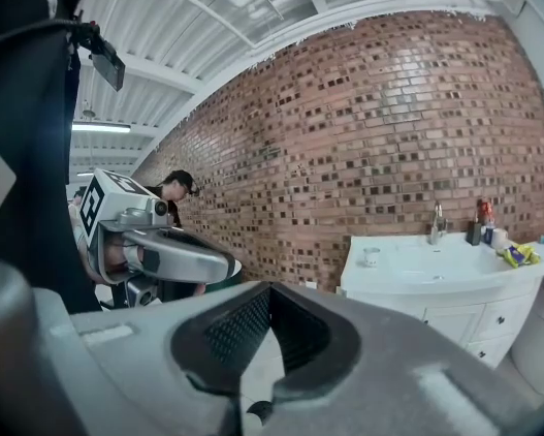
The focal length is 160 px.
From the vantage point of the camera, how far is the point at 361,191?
0.915m

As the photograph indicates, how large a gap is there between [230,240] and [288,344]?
1632 mm

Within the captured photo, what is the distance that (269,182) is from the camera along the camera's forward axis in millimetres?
1269

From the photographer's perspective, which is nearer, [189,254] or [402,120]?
[189,254]

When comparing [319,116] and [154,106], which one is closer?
[319,116]

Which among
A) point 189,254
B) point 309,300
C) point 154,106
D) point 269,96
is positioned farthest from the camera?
point 154,106

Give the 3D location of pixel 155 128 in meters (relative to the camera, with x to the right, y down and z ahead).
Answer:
(-2.487, -1.841, 2.527)

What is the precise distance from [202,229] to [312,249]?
1.408 m

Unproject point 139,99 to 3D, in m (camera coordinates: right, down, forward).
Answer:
(-2.100, -1.808, 1.599)

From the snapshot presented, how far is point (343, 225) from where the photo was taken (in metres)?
1.021

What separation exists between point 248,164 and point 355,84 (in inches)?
42.39

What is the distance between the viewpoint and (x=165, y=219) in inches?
7.00

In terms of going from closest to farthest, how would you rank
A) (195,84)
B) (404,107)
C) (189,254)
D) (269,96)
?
(189,254)
(404,107)
(269,96)
(195,84)

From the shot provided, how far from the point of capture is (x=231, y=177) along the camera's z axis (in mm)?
1495

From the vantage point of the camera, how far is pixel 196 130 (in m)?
1.721

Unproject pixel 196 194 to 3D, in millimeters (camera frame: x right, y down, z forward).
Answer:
(-977, -290, 1889)

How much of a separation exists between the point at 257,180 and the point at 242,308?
1.316 metres

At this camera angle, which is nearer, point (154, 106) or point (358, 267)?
point (358, 267)

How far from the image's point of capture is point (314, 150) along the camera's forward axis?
1.027 m

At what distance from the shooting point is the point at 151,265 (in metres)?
0.119

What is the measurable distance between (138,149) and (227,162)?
3875mm

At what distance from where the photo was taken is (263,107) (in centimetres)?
117.2

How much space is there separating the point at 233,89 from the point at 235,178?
3.198ft
